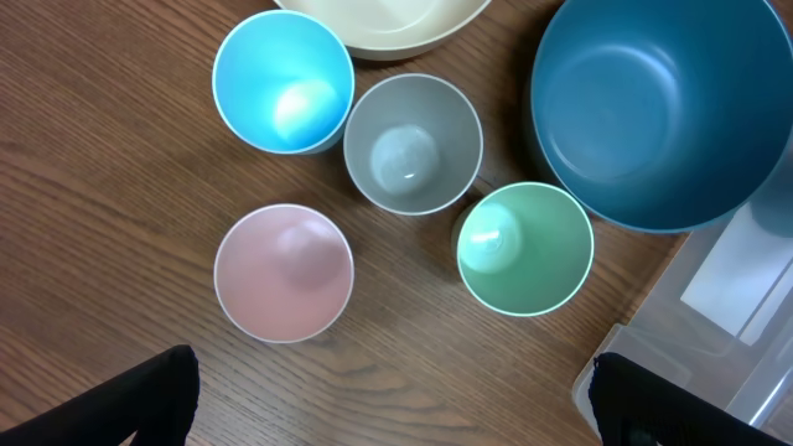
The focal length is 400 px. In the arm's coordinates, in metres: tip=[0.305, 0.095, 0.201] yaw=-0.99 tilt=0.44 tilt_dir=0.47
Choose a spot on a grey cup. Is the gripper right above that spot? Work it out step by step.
Grey cup: at (411, 141)
Spot straight below the gripper: (382, 262)
Offset right in the picture ≈ 0.021 m
Offset up in the picture ≈ 0.090 m
Picture right, in the arm's axes = (cos(yaw), sin(yaw)) = (cos(-0.99), sin(-0.99)) = (0.549, -0.836)
Picture up, in the arm's axes = (-sin(yaw), cos(yaw)) = (0.836, 0.549)
Move = offset right × picture right + offset up × picture up = 0.021 × (0.549, -0.836) + 0.090 × (0.836, 0.549) = (0.087, 0.032) m
New position = tip + move = (0.305, 0.095) + (0.087, 0.032) = (0.392, 0.127) m
Length of the move = √(0.087² + 0.032²) = 0.093 m
Lined up (within 0.02 m)? 0.093 ≥ 0.02, so no
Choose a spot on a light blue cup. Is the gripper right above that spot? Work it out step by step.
Light blue cup: at (284, 82)
Spot straight below the gripper: (382, 262)
Offset right in the picture ≈ -0.072 m
Offset up in the picture ≈ 0.130 m
Picture right, in the arm's axes = (cos(yaw), sin(yaw)) = (cos(-0.99), sin(-0.99)) = (0.549, -0.836)
Picture up, in the arm's axes = (-sin(yaw), cos(yaw)) = (0.836, 0.549)
Move = offset right × picture right + offset up × picture up = -0.072 × (0.549, -0.836) + 0.130 × (0.836, 0.549) = (0.069, 0.132) m
New position = tip + move = (0.305, 0.095) + (0.069, 0.132) = (0.374, 0.227) m
Length of the move = √(0.069² + 0.132²) = 0.149 m
Lined up (within 0.02 m)? 0.149 ≥ 0.02, so no
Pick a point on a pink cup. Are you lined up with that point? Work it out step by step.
Pink cup: at (284, 273)
Spot straight below the gripper: (382, 262)
Offset right in the picture ≈ -0.072 m
Offset up in the picture ≈ -0.008 m
Picture right, in the arm's axes = (cos(yaw), sin(yaw)) = (cos(-0.99), sin(-0.99)) = (0.549, -0.836)
Picture up, in the arm's axes = (-sin(yaw), cos(yaw)) = (0.836, 0.549)
Move = offset right × picture right + offset up × picture up = -0.072 × (0.549, -0.836) + (-0.008) × (0.836, 0.549) = (-0.046, 0.056) m
New position = tip + move = (0.305, 0.095) + (-0.046, 0.056) = (0.259, 0.151) m
Length of the move = √((-0.046)² + 0.056²) = 0.072 m
Lined up (within 0.02 m)? 0.072 ≥ 0.02, so no
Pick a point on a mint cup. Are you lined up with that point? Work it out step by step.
Mint cup: at (524, 248)
Spot straight below the gripper: (382, 262)
Offset right in the picture ≈ 0.106 m
Offset up in the picture ≈ 0.012 m
Picture right, in the arm's axes = (cos(yaw), sin(yaw)) = (cos(-0.99), sin(-0.99)) = (0.549, -0.836)
Picture up, in the arm's axes = (-sin(yaw), cos(yaw)) = (0.836, 0.549)
Move = offset right × picture right + offset up × picture up = 0.106 × (0.549, -0.836) + 0.012 × (0.836, 0.549) = (0.068, -0.082) m
New position = tip + move = (0.305, 0.095) + (0.068, -0.082) = (0.373, 0.013) m
Length of the move = √(0.068² + (-0.082)²) = 0.107 m
Lined up (within 0.02 m)? 0.107 ≥ 0.02, so no
